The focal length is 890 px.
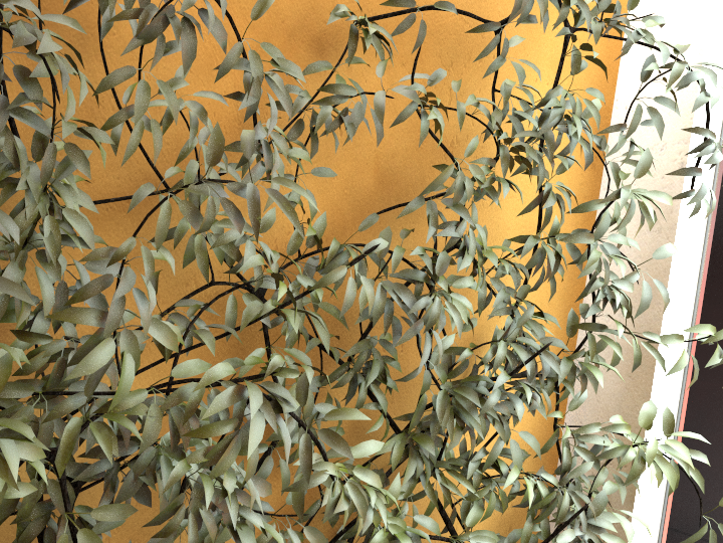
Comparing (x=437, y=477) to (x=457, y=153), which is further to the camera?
(x=457, y=153)

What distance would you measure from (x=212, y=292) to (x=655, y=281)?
99 cm

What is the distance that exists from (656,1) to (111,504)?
1910mm

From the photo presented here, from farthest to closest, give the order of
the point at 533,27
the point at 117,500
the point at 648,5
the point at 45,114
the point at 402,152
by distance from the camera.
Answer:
the point at 648,5, the point at 533,27, the point at 402,152, the point at 45,114, the point at 117,500

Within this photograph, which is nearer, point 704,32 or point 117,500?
point 117,500

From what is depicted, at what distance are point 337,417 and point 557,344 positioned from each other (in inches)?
29.1

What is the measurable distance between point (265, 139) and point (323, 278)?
0.37m

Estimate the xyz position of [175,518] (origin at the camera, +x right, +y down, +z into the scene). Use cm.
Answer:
(-26, 34, 121)

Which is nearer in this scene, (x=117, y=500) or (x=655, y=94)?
(x=117, y=500)

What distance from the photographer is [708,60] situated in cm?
226

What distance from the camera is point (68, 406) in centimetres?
124

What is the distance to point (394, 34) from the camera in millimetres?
1849

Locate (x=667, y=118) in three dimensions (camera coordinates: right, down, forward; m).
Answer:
(0.77, -0.38, 2.30)

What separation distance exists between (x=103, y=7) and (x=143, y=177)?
36cm

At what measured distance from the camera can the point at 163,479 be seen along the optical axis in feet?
4.43

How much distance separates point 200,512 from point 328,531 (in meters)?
0.78

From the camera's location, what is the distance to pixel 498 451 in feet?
6.25

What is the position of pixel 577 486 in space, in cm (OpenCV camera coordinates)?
(48, 47, 196)

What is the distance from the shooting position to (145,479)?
4.39 ft

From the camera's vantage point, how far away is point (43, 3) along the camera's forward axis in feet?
5.09

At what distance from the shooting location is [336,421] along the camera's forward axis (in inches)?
77.1

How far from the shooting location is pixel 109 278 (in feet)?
3.95

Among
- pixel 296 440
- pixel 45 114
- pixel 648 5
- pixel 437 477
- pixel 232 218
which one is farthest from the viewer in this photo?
pixel 648 5
